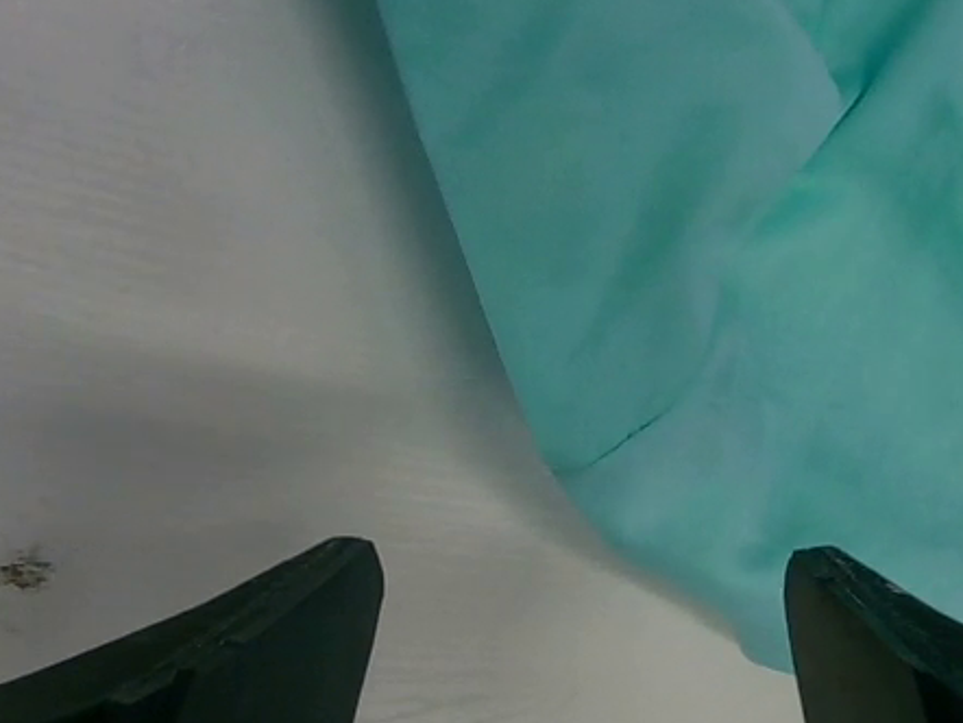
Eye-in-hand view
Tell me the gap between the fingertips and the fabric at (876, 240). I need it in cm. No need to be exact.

Around 14 cm.

